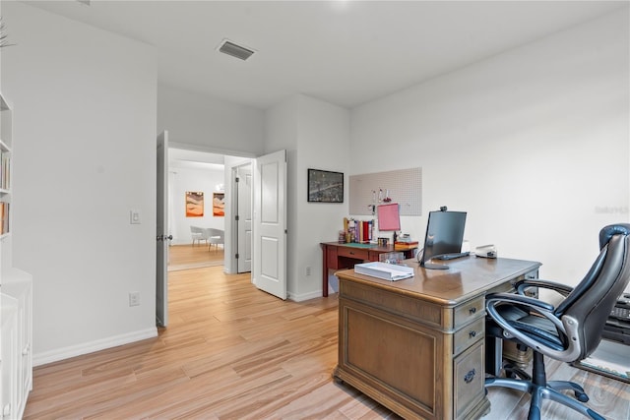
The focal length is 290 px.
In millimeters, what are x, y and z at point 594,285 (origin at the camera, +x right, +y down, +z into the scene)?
(1245, 338, 1299)

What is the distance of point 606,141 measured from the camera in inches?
88.4

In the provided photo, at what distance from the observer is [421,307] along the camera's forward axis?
4.81 feet

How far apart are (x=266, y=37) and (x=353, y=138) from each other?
6.64 ft

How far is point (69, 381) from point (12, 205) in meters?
1.30

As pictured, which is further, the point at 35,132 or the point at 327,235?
the point at 327,235

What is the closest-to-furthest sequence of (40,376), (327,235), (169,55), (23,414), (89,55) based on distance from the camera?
(23,414) < (40,376) < (89,55) < (169,55) < (327,235)

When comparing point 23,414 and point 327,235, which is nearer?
point 23,414

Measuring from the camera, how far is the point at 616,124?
221cm

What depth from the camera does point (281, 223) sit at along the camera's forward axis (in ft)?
12.6

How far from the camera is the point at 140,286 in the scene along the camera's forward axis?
8.66 feet

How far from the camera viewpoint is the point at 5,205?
6.05ft

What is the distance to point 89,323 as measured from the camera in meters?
2.39

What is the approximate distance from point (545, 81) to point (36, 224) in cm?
430

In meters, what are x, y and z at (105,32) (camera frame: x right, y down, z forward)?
(-1.78, -1.51, 2.48)

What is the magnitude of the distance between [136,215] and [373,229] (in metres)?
2.74

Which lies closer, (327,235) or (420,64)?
(420,64)

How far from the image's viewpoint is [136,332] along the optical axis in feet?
8.52

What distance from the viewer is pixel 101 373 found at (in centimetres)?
209

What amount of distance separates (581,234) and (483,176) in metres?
0.91

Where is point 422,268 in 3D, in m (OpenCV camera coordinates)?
(0.76, 0.41, 2.05)

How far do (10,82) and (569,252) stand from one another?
14.8ft

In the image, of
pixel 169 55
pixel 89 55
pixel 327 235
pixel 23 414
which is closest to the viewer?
pixel 23 414
